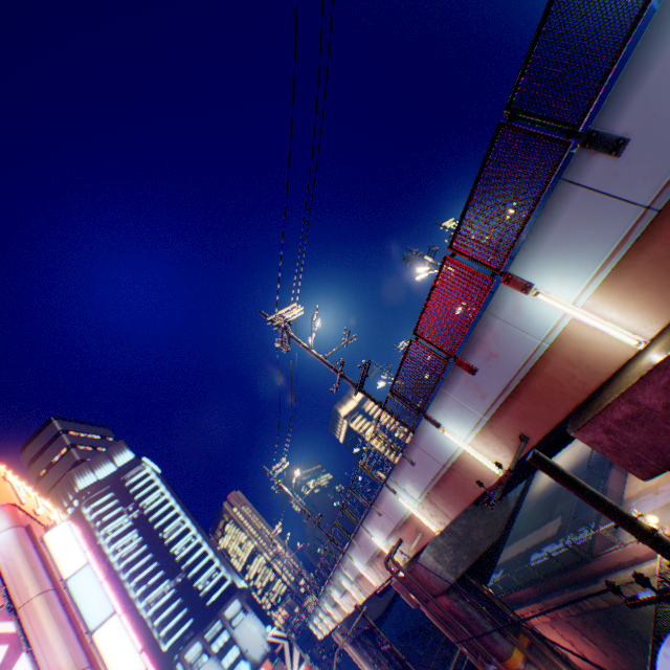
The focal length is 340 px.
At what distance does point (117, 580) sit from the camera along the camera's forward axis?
5953cm

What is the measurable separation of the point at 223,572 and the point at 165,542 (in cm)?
1266

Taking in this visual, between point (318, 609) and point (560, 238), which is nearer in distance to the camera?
point (560, 238)

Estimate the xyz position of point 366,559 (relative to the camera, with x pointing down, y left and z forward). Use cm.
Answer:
(1254, -178, 1870)

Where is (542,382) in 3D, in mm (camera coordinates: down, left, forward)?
(1031, -4497, 7250)

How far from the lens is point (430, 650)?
35719mm

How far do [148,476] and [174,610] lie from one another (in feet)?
84.9

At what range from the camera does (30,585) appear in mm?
17828

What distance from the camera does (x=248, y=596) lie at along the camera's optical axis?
60438 mm

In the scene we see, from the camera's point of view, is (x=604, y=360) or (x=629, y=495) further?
(x=629, y=495)

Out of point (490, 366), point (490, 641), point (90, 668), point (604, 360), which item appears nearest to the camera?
point (604, 360)

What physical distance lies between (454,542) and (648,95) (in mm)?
15271

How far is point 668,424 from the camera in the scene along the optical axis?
5.30 m

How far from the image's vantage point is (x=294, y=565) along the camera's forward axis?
34.8 m

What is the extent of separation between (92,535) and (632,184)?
87.4 m

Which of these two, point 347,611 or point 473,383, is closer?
point 473,383

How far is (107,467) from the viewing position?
239 ft

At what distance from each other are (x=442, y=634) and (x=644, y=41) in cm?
4810

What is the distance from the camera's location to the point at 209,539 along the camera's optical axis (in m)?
65.9

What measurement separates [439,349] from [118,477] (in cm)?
8533

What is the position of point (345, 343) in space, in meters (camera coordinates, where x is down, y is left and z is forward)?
(0.40, -0.49, 15.03)

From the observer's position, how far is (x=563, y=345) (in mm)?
6621

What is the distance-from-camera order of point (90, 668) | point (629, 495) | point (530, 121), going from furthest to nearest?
point (629, 495), point (90, 668), point (530, 121)
